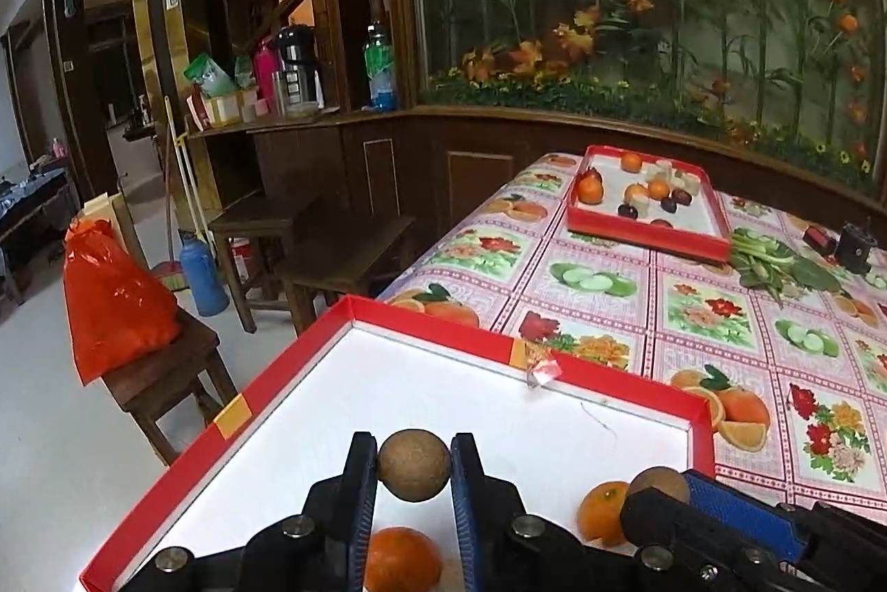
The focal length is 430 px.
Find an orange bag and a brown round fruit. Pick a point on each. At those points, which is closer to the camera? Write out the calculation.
Orange bag: pixel (120, 311), depth ≈ 70.3 cm
Brown round fruit: pixel (412, 458), depth ≈ 11.1 cm
Compare the depths: 11.1 < 70.3
Answer: brown round fruit
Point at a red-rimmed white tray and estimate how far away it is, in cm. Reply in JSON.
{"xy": [708, 241], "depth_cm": 37.9}
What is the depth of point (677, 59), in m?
0.925
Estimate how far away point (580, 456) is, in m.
0.225
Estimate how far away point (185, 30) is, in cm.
132.5
